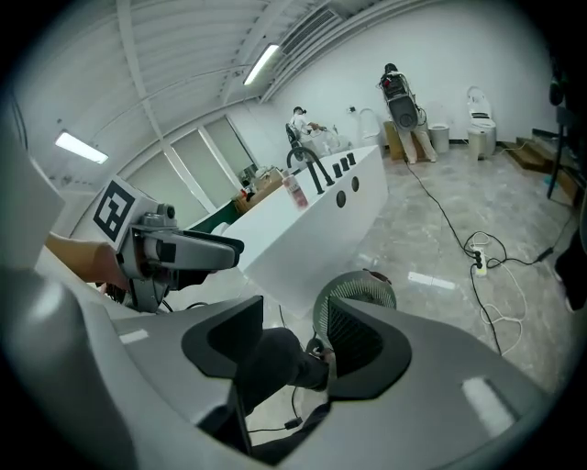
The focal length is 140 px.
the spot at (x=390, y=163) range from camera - 70.1 inches.
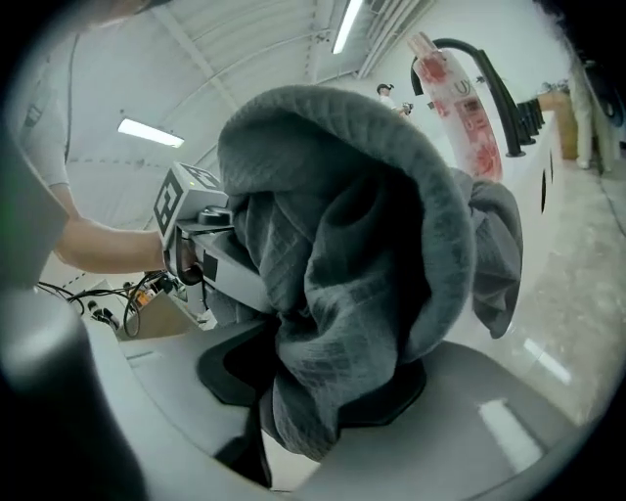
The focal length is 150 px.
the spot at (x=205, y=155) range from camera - 97.8 inches.
